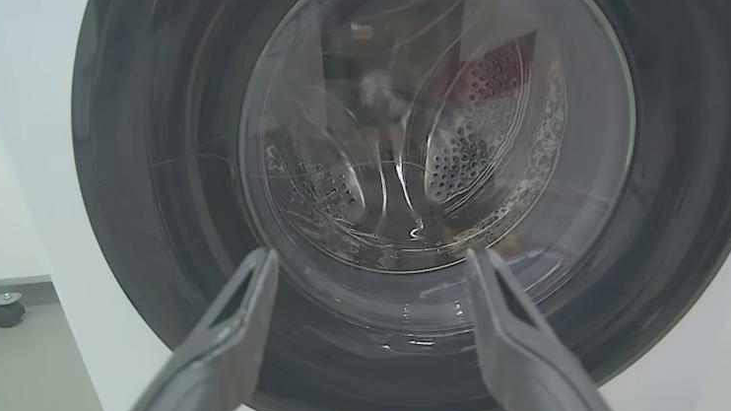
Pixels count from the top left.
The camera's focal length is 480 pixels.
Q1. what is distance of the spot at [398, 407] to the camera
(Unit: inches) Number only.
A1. 15.3

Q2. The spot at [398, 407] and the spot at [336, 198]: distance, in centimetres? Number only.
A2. 18.1

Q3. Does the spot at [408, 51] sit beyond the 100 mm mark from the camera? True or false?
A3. true

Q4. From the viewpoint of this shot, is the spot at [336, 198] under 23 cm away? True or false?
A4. false

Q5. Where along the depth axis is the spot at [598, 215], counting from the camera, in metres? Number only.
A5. 0.395

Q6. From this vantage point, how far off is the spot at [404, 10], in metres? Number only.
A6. 0.323

